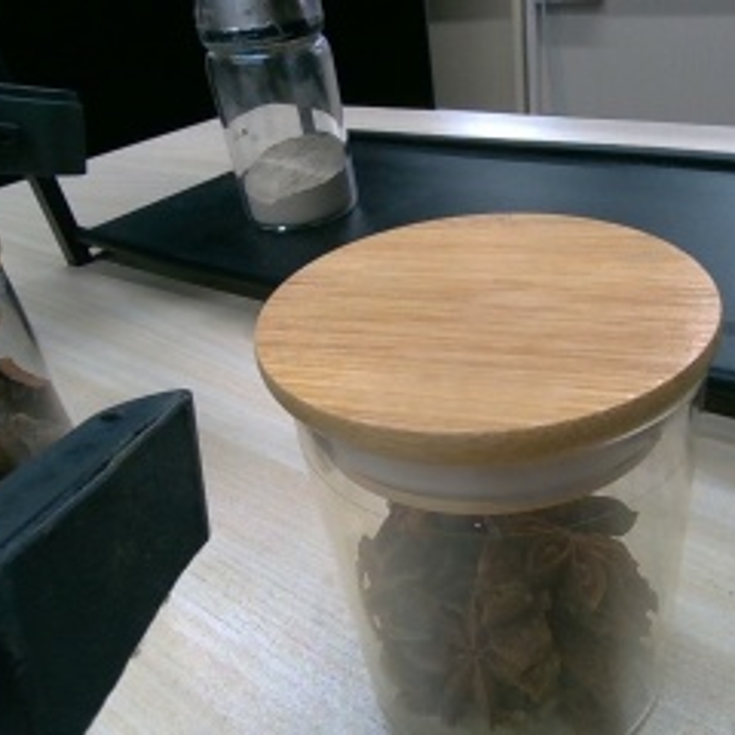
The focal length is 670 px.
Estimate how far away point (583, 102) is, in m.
1.612
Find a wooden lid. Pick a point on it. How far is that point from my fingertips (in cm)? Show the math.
Where the fingertips would meet: at (508, 407), depth ≈ 11.2 cm
Wooden lid: at (491, 338), depth ≈ 8.8 cm
Forward = object depth - fingertip depth = 8.8 - 11.2 = -2.4 cm
Right of the fingertips ≈ -0.4 cm
Down from the fingertips ≈ -1.0 cm
Straight-line distance = √(forward² + right² + down²) = √((-2.4)² + (-0.4)² + (-1.0)²) = 2.6 cm
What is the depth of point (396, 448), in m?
0.076
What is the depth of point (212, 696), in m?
0.141
